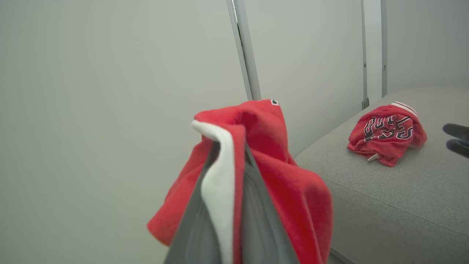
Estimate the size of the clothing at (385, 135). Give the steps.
Real size ≈ 14.2 cm
Endpoints: (369, 112), (401, 156)
Size in pixels = √((401 - 369)² + (156 - 112)²) = 54 px
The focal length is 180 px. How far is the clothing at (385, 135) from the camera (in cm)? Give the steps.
Depth = focal length · real size / size in pixels = 180 · 14.2 / 54 = 47.3 cm
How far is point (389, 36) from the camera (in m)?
1.119
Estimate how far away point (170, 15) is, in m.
0.557
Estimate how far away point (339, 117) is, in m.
1.251
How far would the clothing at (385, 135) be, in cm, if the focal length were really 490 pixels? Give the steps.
Depth = focal length · real size / size in pixels = 490 · 14.2 / 54 = 128.9 cm
